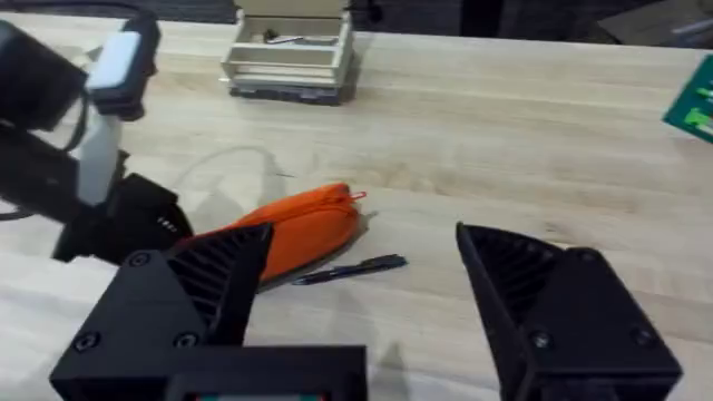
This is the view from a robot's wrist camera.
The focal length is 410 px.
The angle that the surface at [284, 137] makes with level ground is 0 deg.
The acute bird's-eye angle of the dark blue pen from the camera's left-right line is 11 deg.
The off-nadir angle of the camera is 30 deg.
